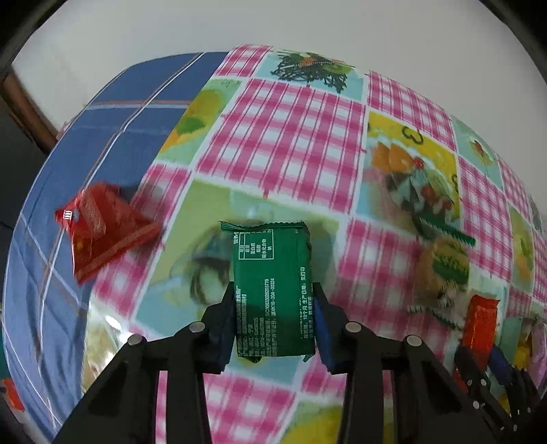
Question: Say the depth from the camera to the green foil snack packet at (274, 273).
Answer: 4.1 inches

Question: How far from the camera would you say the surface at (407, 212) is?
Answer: 5.6 inches

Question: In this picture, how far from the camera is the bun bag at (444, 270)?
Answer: 4.3 inches

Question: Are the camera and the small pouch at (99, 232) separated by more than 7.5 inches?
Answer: nope

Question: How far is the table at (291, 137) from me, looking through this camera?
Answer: 6.3 inches

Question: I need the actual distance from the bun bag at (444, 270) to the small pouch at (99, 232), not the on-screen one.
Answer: 9.4 inches

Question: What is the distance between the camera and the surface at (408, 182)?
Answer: 5.9 inches

